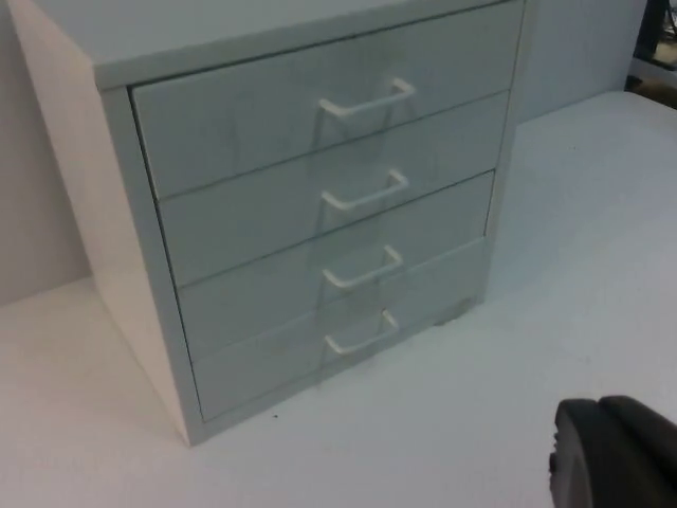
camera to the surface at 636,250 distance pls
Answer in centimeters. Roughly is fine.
78 cm
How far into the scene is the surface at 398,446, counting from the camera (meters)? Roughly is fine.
0.56 m
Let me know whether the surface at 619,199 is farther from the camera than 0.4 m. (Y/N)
Y
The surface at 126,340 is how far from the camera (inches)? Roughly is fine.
26 in
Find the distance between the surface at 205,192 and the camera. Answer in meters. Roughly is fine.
0.43 m
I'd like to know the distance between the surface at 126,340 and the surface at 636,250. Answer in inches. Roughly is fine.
23 in
